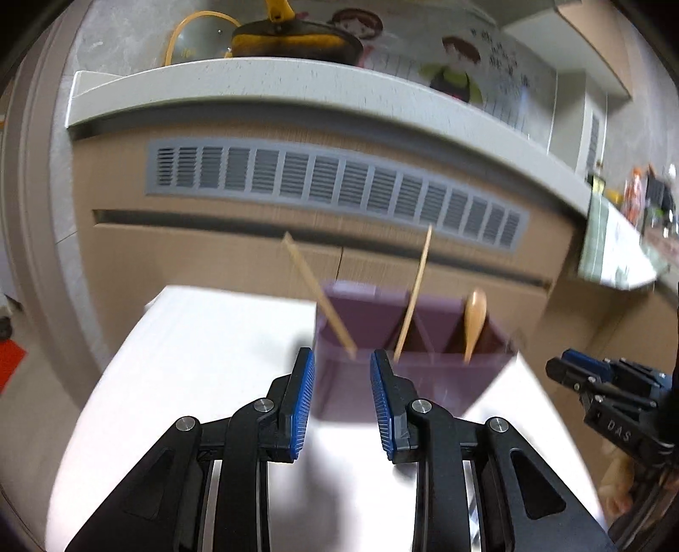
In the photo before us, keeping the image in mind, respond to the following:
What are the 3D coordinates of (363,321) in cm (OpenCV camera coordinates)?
(2.2, 3.3, 24.6)

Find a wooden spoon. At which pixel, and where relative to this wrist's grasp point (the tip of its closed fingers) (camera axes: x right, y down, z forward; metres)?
[473, 319], offset (0.138, -0.001, 0.114)

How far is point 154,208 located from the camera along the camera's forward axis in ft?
0.98

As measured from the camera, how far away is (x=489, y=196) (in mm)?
325

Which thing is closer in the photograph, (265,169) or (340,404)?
(340,404)

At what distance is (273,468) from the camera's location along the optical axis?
0.574ft

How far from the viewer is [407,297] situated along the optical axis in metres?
0.25

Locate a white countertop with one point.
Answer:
[276, 80]

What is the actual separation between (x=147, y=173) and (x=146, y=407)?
30.7 cm

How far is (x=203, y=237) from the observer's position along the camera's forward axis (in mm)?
330

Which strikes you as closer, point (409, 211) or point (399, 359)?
point (399, 359)

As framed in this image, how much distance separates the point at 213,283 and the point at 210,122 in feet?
0.77

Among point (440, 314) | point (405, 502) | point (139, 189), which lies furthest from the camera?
point (139, 189)

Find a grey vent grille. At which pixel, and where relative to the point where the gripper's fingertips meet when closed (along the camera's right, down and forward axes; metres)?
[335,182], offset (-0.007, -0.165, 0.178)

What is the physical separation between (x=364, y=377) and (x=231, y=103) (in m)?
0.34

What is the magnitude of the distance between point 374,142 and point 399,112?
5.3 cm

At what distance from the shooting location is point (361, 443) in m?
0.21

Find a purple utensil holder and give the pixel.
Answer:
(407,374)

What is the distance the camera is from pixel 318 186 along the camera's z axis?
31.0cm

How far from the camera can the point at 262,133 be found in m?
0.27

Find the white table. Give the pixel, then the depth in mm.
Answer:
(203, 347), 270 mm

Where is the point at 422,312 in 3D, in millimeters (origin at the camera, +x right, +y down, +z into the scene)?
(81, 25, 248)
